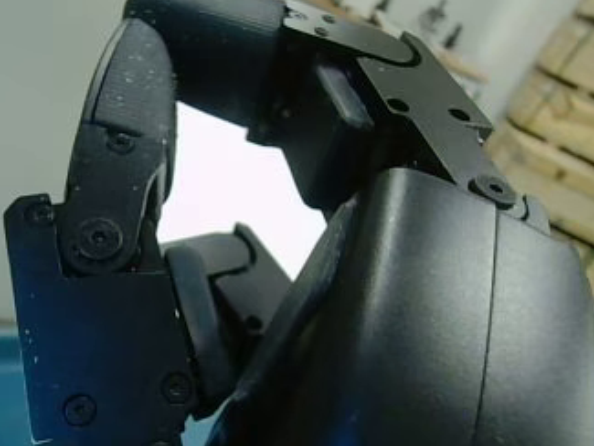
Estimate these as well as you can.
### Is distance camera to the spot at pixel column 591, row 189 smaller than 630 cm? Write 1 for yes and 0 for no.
1

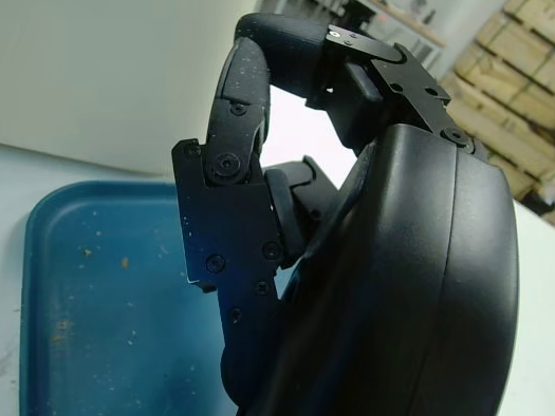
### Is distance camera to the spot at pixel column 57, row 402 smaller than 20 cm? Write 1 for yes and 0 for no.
1

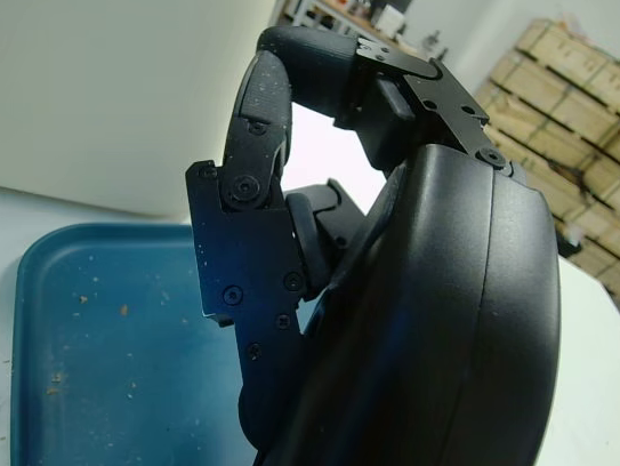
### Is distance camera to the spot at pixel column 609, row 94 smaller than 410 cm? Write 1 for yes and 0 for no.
1

